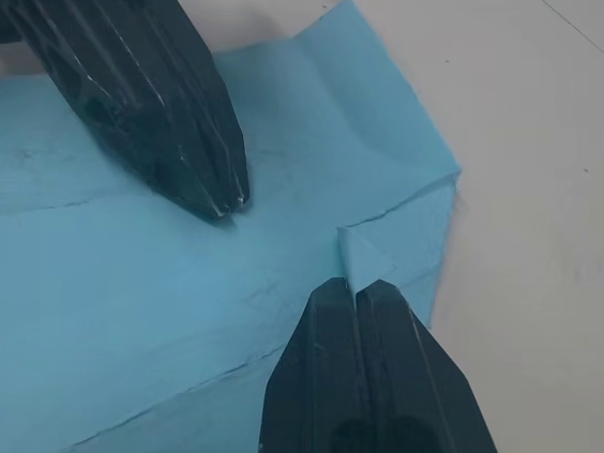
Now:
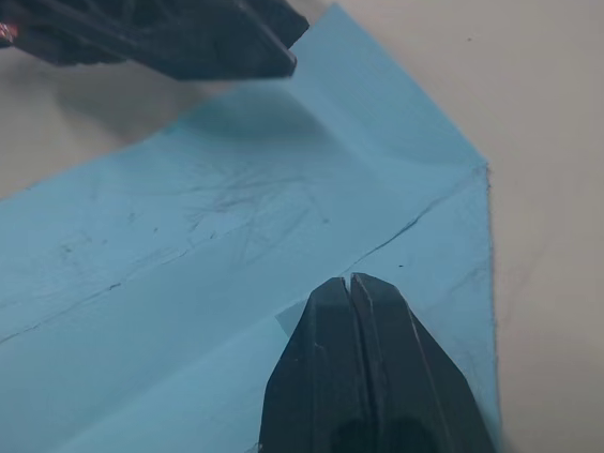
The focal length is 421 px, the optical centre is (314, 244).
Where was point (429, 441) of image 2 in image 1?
on the gripper
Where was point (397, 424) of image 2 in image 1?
on the gripper
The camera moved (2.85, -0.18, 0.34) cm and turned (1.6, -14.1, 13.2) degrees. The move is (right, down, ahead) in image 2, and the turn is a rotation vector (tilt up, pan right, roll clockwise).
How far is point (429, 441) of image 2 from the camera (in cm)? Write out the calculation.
In image 1: it moves with the camera, so can't triangulate
Depth ≈ 5.7 cm
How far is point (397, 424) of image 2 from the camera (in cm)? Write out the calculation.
In image 1: it moves with the camera, so can't triangulate
Depth ≈ 5.9 cm
